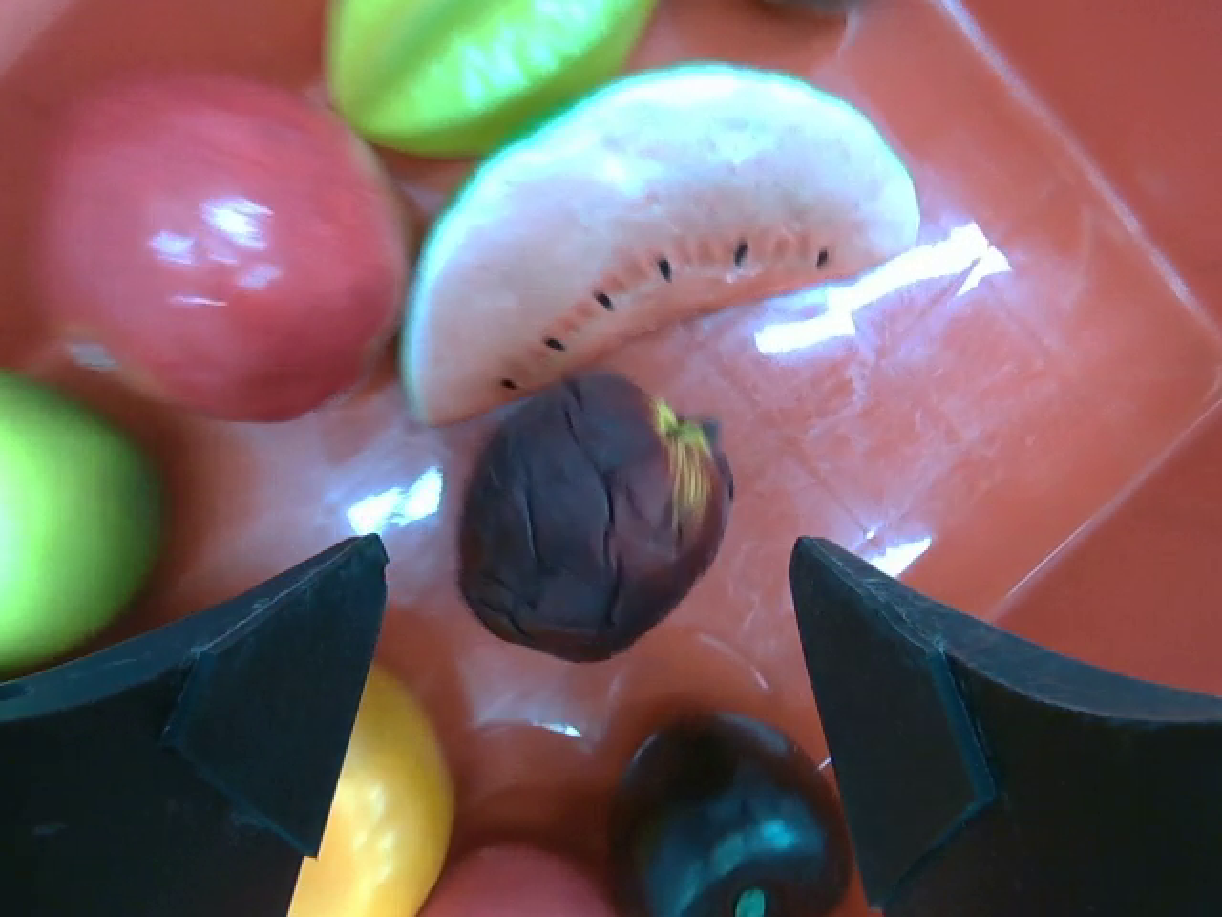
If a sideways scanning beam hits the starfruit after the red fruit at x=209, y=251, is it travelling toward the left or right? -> right
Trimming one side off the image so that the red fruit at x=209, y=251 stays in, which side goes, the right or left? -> right
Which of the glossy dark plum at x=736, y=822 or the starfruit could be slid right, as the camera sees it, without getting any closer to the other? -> the glossy dark plum
